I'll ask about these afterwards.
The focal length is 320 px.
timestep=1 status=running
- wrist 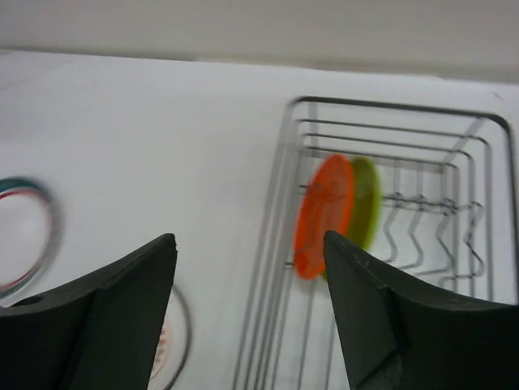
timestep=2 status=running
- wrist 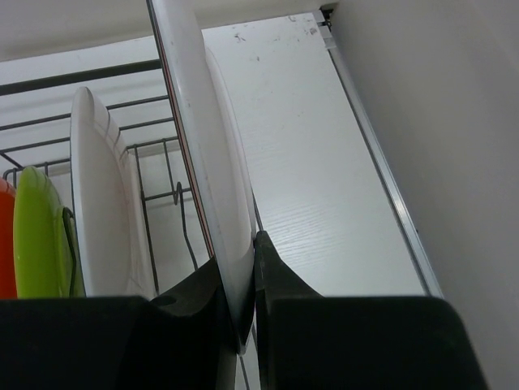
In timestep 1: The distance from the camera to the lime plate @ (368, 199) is 30.8cm.
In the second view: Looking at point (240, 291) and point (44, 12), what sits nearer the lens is point (240, 291).
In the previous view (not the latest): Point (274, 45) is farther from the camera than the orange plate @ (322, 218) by 17.3cm.
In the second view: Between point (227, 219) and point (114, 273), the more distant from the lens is point (114, 273).
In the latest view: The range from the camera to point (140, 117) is 37.1cm.
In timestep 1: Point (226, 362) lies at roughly 40.2cm from the camera.
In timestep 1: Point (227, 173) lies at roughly 49.4cm from the camera.
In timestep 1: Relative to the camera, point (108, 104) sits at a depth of 57.2cm.
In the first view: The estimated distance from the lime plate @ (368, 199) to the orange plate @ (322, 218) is 6.0cm.
